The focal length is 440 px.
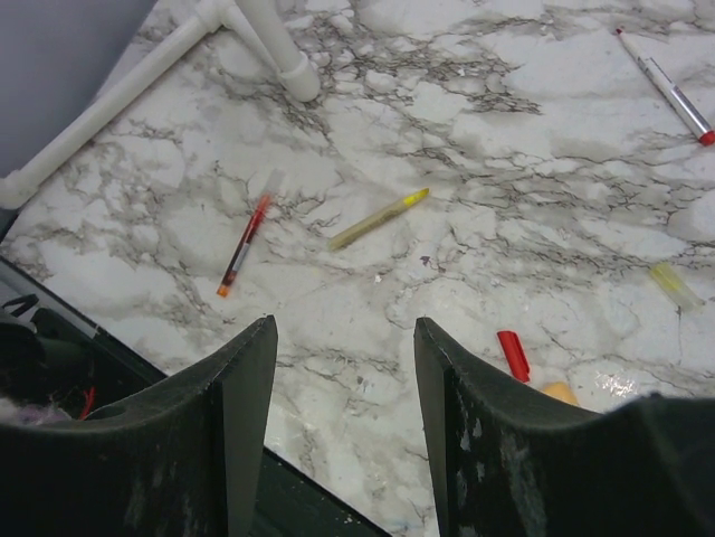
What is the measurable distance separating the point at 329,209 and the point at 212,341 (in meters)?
0.17

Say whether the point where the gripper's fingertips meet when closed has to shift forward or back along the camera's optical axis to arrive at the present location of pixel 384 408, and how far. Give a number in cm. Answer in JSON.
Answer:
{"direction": "forward", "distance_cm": 21.3}

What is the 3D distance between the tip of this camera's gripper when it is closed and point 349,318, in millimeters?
245

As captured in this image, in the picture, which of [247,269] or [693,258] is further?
[247,269]

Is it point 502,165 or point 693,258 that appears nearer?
point 693,258

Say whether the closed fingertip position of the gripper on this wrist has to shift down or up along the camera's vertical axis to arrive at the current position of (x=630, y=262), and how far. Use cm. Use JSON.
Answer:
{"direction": "up", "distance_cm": 2.7}

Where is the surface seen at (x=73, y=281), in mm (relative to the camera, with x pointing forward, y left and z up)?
(503, 334, -11)

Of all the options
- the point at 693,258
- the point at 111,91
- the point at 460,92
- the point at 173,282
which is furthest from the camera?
the point at 111,91

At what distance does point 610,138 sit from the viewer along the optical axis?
0.37m

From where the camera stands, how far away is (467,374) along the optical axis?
0.09 m

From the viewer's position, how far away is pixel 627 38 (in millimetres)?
387

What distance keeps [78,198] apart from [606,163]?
0.58 m

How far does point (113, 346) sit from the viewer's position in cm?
45.9

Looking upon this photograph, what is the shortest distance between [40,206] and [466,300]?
21.42 inches

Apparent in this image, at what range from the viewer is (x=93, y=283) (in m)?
0.49

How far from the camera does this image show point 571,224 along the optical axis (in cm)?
35.9

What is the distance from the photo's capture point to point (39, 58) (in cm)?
55.9

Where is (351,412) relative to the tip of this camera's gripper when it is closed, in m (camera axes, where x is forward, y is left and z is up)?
(0.220, 0.002, -0.099)

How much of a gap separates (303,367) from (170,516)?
0.33m

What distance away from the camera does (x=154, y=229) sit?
488mm

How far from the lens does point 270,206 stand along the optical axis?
0.45m

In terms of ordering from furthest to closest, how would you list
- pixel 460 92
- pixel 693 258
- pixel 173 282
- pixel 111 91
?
pixel 111 91 → pixel 173 282 → pixel 460 92 → pixel 693 258

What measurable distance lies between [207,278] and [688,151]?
446 mm

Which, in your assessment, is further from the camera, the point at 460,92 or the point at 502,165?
the point at 460,92

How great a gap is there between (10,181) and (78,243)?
4.95 inches

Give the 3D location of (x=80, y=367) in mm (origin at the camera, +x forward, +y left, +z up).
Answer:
(435, 281, -96)

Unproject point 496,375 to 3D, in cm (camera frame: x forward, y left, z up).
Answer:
(9.3, -2.9, -2.2)
